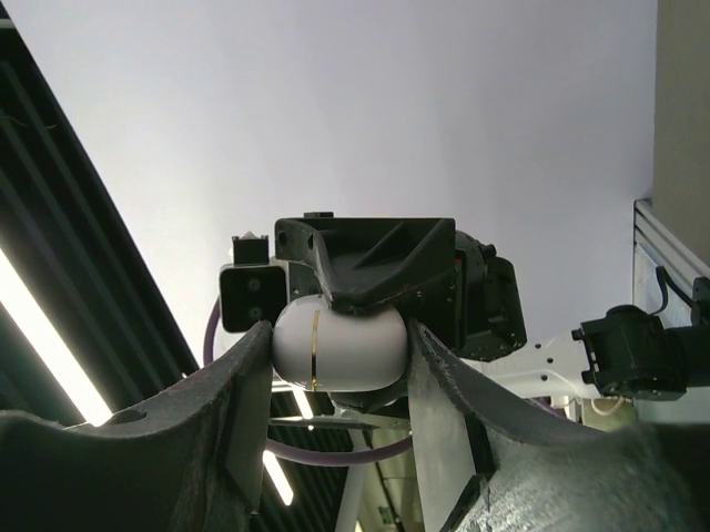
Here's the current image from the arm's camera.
What distance is the point at (251, 277) from the camera at? Roughly is fine. Answer in a sentence. -> The camera depth at the point at (251, 277) is 271 mm.
What distance is the point at (359, 269) from the camera at? Roughly is fine. Answer in a sentence. -> The camera depth at the point at (359, 269) is 164 mm.
What distance is the point at (74, 318) from the camera at? Roughly is fine. Answer in a sentence. -> The camera depth at the point at (74, 318) is 2195 mm.
What distance is the point at (335, 252) from the camera at? Roughly is fine. Answer in a sentence. -> The camera depth at the point at (335, 252) is 204 mm.
What distance is the point at (653, 309) from the camera at? Roughly is fine. Answer in a sentence. -> The camera depth at the point at (653, 309) is 668 mm.
What distance is the point at (242, 368) from the camera at? Roughly is fine. Answer in a sentence. -> The camera depth at the point at (242, 368) is 99 mm.
